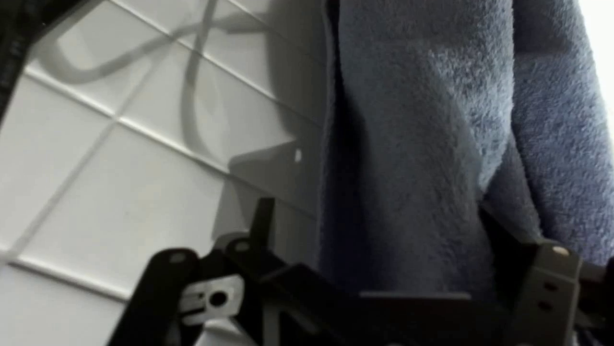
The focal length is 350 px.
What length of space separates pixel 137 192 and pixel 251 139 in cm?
7.1

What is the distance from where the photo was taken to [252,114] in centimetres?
21.2

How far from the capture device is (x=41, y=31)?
160mm

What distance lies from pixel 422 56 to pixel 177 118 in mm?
122

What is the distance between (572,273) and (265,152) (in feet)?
0.490

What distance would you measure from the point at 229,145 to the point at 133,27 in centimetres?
8.3

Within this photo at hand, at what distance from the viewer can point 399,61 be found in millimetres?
157

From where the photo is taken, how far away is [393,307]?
0.090m

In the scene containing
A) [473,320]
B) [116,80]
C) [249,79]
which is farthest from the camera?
[249,79]

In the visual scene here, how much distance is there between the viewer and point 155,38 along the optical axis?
0.647ft

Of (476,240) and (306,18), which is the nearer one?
(476,240)

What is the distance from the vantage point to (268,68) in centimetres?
24.2

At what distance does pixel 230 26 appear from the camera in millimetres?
241

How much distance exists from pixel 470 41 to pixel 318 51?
157 mm

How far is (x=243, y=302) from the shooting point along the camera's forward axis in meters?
0.113

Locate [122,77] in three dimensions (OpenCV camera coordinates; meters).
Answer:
(-0.091, -0.047, 0.173)

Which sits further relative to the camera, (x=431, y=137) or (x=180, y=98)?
(x=180, y=98)

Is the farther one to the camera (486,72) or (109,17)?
(109,17)

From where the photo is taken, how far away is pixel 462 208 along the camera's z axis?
13.4 cm

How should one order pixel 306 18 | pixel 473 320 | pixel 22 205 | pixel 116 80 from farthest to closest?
1. pixel 306 18
2. pixel 116 80
3. pixel 22 205
4. pixel 473 320

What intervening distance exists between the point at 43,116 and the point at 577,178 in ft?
0.771

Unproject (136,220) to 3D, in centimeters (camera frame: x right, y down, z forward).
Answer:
(-7.0, 2.0, 14.5)

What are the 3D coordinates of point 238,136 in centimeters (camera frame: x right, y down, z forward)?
(-3.9, -2.1, 19.8)
